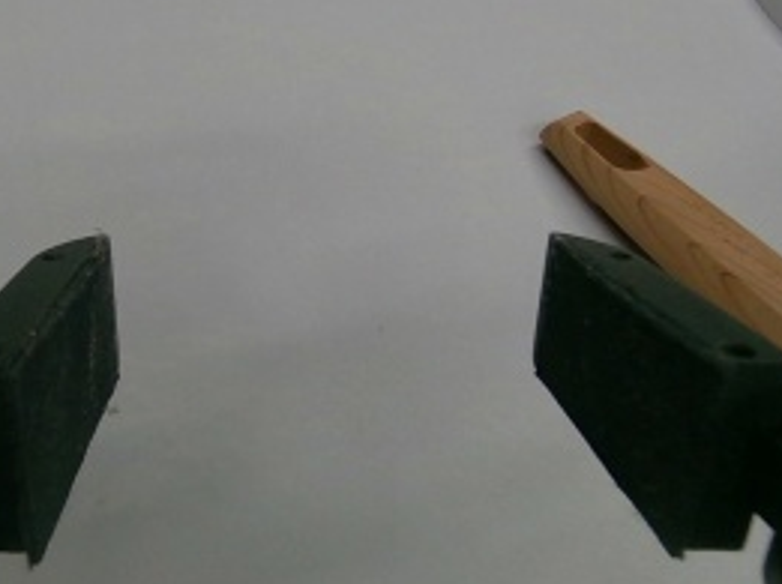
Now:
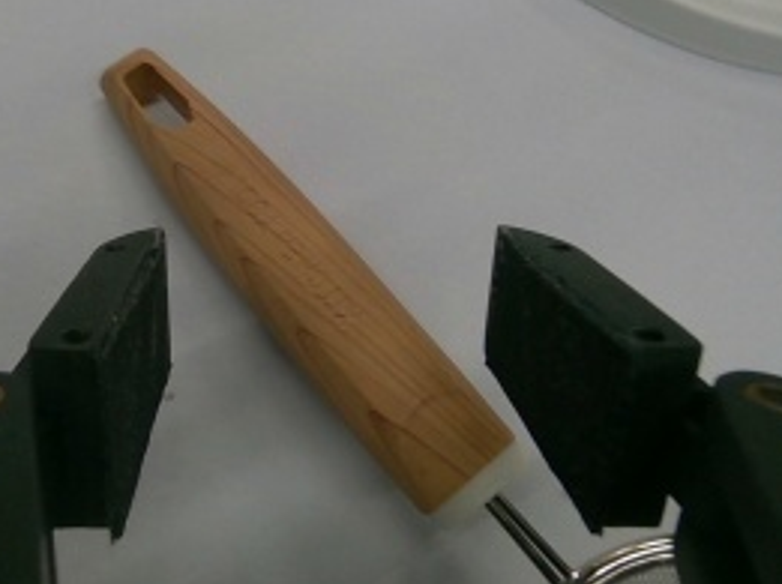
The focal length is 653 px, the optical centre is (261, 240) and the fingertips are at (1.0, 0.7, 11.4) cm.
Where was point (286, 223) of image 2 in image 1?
[761, 252]
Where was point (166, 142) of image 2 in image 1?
[628, 180]
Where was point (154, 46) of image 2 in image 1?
[588, 112]
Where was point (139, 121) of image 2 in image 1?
[596, 163]
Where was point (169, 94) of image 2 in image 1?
[614, 147]
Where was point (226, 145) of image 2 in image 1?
[684, 189]
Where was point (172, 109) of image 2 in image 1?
[625, 157]
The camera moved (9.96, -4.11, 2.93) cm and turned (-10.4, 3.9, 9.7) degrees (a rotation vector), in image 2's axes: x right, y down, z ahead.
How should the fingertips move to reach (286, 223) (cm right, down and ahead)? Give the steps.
Match in image 1: (761, 252)
Lens distortion: small
Without the rotation = (761, 252) rotated by (10.4, -3.9, -9.7) degrees = (690, 56)
Disparity in x = 690 - 286 = 404 px
Pixels from centre = 690 - 261 = 429 px
Depth = (focal length * move right - pixels from centre * move ahead) / disparity = (653 * 9.96 - 429 * 2.93) / 404 = (6503.88 - 1256.97) / 404 = 5246.91 / 404 = 13.0 cm
Right of the camera = (x - centre x) * depth / focal length = (286 - 261) * 13.0 / 653 = 0.5 cm
Down from the camera = (y - centre y) * depth / focal length = (223 - 240) * 13.0 / 653 = -0.3 cm
Offset = (right, down, depth) - fingertips = (0.5, -0.3, 13.0) - (1.0, 0.7, 11.4) = (-0.5, -1.0, 1.6) cm
Between the fingers? no
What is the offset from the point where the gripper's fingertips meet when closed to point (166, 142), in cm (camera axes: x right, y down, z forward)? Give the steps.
Match in image 1: (628, 180)
Lens distortion: small
Without the rotation = (628, 180) rotated by (10.4, -3.9, -9.7) degrees = (560, 3)
Disparity in x = 560 - 166 = 394 px
Pixels from centre = 560 - 261 = 299 px
Depth = (focal length * move right - pixels from centre * move ahead) / disparity = (653 * 9.96 - 299 * 2.93) / 394 = (6503.88 - 876.07) / 394 = 5627.81 / 394 = 14.3 cm
Right of the camera = (x - centre x) * depth / focal length = (166 - 261) * 14.3 / 653 = -2.1 cm
Down from the camera = (y - centre y) * depth / focal length = (142 - 240) * 14.3 / 653 = -2.1 cm
Offset = (right, down, depth) - fingertips = (-2.1, -2.1, 14.3) - (1.0, 0.7, 11.4) = (-3.1, -2.8, 2.9) cm
Between the fingers? no
